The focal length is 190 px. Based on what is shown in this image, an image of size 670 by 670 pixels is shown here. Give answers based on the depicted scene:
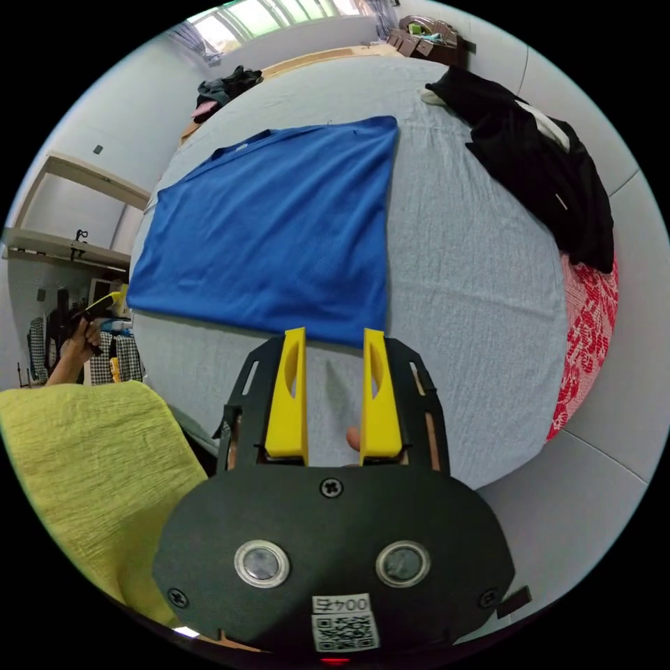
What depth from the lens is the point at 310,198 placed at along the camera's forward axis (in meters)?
0.26

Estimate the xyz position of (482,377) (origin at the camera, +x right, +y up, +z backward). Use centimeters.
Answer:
(19.9, -5.2, -22.1)

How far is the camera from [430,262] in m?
0.24

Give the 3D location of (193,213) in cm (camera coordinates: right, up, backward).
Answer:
(-35.4, 31.0, -34.3)

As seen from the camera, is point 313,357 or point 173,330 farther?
point 173,330

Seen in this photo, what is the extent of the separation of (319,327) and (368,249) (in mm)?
121

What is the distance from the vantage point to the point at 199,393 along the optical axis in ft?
1.09

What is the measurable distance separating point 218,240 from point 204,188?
22.6 centimetres

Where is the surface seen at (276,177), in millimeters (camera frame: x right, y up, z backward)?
(-115, 307, -285)

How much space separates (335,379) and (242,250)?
266mm

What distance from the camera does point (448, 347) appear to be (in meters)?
0.23

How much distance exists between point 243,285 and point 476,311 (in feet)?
1.16

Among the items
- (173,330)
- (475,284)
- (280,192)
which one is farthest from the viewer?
(173,330)

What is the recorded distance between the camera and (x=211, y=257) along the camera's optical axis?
0.32 meters

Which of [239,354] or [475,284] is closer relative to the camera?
[475,284]

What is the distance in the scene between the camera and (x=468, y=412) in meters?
0.23

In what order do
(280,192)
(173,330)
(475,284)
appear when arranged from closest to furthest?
1. (475,284)
2. (280,192)
3. (173,330)

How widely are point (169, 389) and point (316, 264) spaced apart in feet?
1.49

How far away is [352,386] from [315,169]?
0.36m

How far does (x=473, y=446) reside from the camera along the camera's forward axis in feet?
0.72

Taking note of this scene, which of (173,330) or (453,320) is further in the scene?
(173,330)

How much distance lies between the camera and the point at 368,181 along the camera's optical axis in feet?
0.79

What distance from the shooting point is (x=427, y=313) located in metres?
0.24
